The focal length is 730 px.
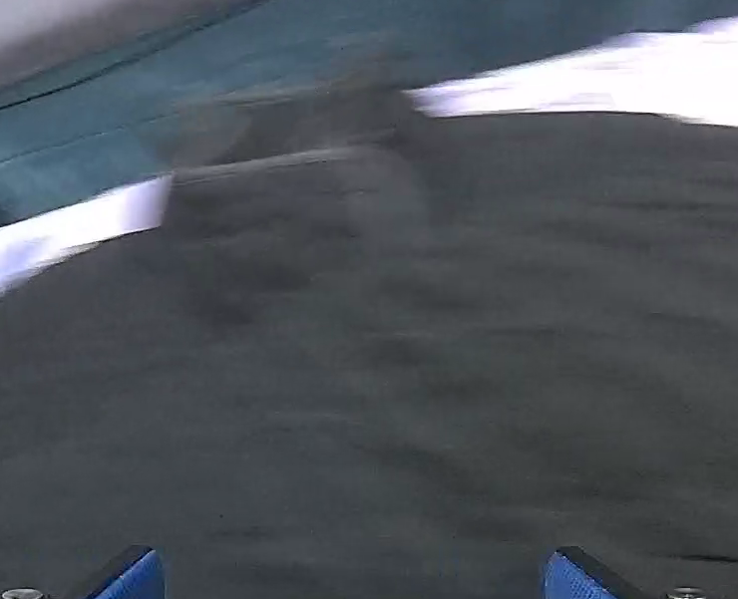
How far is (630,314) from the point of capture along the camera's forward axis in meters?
0.23

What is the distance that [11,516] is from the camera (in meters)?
0.29

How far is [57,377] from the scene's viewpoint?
1.093ft

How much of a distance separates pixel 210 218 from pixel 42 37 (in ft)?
2.46

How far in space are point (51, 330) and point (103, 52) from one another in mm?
706

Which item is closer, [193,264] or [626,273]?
[626,273]

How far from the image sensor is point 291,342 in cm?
27.9

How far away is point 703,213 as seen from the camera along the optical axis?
24.4 centimetres

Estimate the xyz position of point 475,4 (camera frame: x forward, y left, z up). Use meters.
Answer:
(0.788, -0.118, 0.328)

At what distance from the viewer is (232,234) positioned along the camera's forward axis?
36.4cm

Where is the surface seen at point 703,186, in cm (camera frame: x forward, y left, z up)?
(25.1, -12.0, 4.3)

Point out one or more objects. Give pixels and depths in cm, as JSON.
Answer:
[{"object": "blue-covered furniture", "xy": [232, 23], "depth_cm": 87.6}]

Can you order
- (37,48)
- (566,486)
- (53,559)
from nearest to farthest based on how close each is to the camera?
1. (566,486)
2. (53,559)
3. (37,48)

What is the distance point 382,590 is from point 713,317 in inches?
5.37

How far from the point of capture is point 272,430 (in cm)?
26.5

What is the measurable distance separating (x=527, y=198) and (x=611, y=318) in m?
0.07

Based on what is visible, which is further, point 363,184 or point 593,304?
point 363,184

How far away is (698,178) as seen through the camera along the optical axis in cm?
25.5
